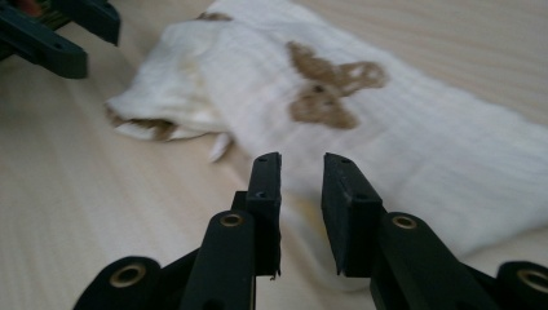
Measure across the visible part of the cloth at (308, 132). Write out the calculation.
True size ≈ 25.8 cm
Edges: (151, 54), (512, 234)
Apparent size = √((512 − 151)² + (234 − 54)²) = 403 px
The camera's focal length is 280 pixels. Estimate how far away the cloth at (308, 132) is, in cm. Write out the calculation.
Distance from the camera = focal length × true size ÷ apparent size = 280 × 25.8 ÷ 403 = 17.9 cm
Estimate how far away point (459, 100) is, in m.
0.17
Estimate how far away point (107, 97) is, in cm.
22.2
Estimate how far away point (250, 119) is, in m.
0.17
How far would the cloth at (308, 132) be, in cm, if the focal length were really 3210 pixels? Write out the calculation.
Distance from the camera = focal length × true size ÷ apparent size = 3210 × 25.8 ÷ 403 = 205.5 cm
